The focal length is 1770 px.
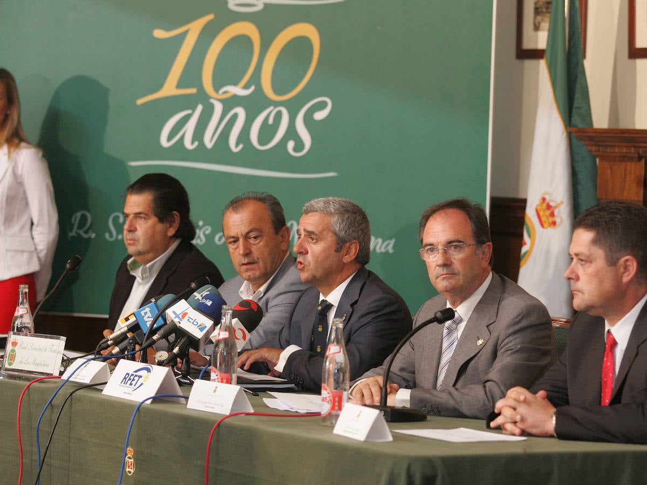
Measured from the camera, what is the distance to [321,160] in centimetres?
878

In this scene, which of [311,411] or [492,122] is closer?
[311,411]

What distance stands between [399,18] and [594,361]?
164 inches

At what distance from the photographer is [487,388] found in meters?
4.72

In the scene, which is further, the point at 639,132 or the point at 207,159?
the point at 207,159

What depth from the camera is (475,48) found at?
817 centimetres

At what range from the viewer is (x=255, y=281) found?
7.42m

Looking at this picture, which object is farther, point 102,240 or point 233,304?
point 102,240

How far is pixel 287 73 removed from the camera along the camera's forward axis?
896cm

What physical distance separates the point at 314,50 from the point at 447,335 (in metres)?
3.67

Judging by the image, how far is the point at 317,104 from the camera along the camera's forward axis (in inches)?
347

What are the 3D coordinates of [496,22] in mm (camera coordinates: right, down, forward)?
(873, -1109, 8904)

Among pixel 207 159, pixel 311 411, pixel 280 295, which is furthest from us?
pixel 207 159

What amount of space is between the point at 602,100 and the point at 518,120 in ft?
1.63

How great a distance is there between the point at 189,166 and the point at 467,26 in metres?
1.86

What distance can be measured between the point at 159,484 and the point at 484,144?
13.7 feet

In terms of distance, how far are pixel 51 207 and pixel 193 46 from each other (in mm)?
1190

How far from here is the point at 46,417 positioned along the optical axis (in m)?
4.94

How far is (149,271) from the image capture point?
7.93 meters

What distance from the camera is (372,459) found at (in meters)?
3.47

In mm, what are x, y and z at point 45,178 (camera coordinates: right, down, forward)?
(-1507, -348, 9579)

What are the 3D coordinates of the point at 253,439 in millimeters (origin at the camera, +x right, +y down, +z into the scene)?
(-157, 438, 3930)

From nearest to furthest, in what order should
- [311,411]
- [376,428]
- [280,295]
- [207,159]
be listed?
1. [376,428]
2. [311,411]
3. [280,295]
4. [207,159]
